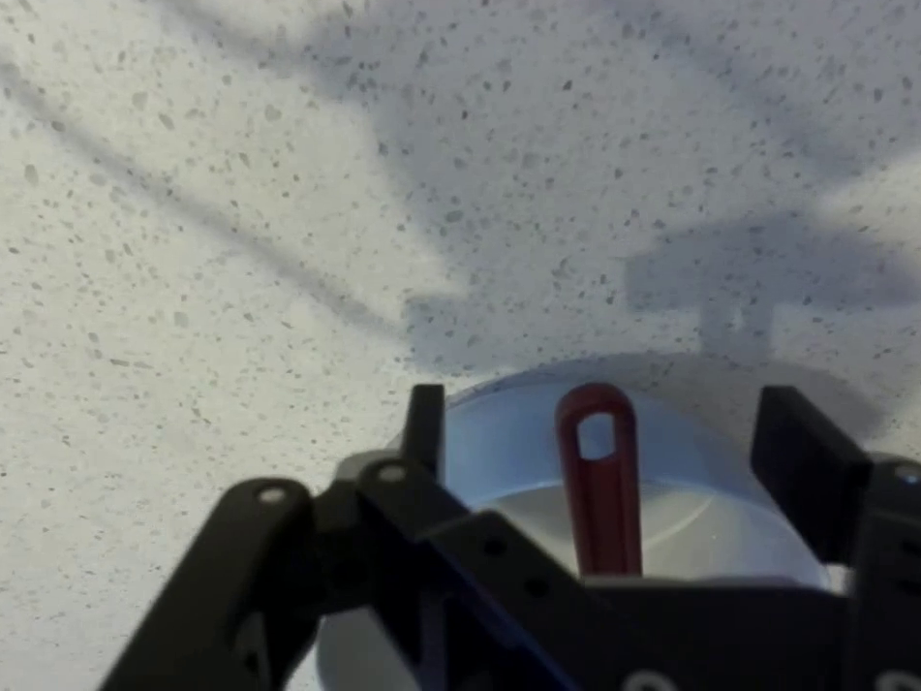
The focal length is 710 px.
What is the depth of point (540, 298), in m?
0.23
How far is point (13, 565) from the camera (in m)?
0.29
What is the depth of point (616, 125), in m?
0.20
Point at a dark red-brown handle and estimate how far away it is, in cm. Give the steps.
Location: (600, 479)
Opposite edges: (564, 481), (637, 477)
Size in the image = sqrt((637 - 564)**2 + (481 - 477)**2) = 73 px
Actual size ~ 1.9 cm
Distance = focal length * actual size / size in the image = 710 * 1.9 / 73 = 18.5 cm
